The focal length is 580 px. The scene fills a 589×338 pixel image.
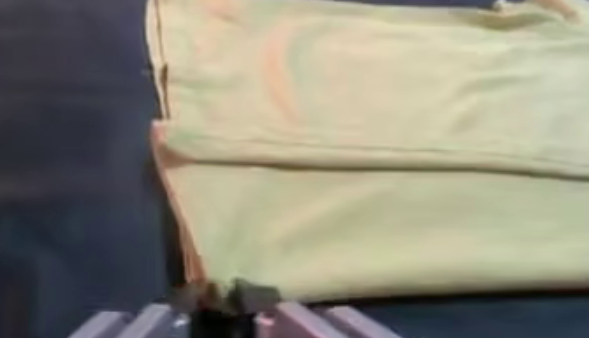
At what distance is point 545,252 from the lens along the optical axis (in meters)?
0.307

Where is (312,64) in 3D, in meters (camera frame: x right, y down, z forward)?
(0.011, -0.073, 0.412)

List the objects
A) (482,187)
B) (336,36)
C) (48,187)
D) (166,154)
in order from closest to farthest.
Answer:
(48,187), (166,154), (482,187), (336,36)

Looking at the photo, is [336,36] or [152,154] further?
[336,36]

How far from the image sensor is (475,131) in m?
0.383

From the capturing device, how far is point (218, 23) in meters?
0.438

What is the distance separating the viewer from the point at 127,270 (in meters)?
0.238

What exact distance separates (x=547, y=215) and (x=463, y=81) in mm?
141

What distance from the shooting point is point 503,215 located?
1.046 feet

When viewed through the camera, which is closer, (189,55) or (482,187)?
(482,187)

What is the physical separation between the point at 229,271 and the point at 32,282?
0.085 metres

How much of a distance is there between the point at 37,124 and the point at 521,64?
0.367 m

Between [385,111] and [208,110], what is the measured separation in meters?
0.115

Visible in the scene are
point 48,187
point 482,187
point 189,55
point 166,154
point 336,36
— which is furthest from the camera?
point 336,36

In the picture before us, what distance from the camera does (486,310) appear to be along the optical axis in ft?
0.890

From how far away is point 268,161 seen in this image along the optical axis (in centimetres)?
30.3

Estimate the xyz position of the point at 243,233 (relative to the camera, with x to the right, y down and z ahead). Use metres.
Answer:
(-0.025, 0.030, 0.273)

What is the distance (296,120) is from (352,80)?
75 millimetres

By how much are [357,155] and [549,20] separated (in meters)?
0.332

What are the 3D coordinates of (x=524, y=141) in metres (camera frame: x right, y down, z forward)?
(0.139, -0.017, 0.384)

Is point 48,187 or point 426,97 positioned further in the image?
point 426,97

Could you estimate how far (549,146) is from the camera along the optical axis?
1.254ft

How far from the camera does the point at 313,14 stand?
480 mm
